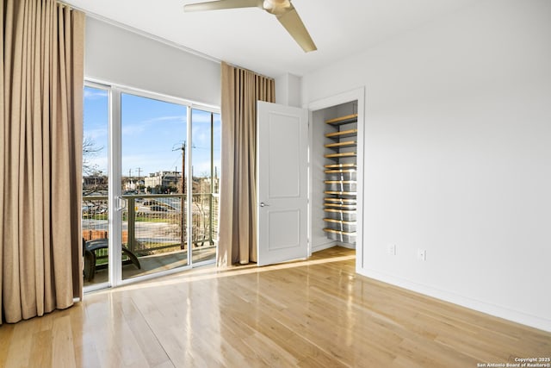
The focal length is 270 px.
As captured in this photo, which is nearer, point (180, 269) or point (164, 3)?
point (164, 3)

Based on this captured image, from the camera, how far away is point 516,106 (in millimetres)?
2225

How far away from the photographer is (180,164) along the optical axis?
134 inches

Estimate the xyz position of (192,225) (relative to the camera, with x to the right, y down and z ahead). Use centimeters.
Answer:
(-110, 55, 358)

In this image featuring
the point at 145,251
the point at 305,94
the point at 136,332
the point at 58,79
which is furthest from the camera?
the point at 305,94

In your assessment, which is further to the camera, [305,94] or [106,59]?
[305,94]

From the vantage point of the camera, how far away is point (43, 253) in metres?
2.27

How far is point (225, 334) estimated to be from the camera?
1997 mm

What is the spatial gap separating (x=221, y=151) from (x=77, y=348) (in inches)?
94.9

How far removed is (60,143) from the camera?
2.37 meters

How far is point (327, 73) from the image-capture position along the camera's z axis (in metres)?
3.75

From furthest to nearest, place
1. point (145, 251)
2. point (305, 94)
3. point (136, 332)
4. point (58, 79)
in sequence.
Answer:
point (305, 94)
point (145, 251)
point (58, 79)
point (136, 332)

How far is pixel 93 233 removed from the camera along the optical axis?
2.86 meters

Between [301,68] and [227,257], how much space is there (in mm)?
2813

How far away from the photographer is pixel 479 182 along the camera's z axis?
2414 millimetres

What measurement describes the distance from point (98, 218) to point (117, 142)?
827mm

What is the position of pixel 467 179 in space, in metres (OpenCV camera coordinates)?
(1.77, -0.04, 2.49)

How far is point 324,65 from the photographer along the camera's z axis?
373cm

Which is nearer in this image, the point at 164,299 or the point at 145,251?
the point at 164,299

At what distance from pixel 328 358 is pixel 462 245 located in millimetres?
1692

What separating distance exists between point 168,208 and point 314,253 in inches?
90.2

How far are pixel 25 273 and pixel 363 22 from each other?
3787 millimetres

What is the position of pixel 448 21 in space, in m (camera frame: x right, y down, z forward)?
(1.65, -1.55, 2.59)
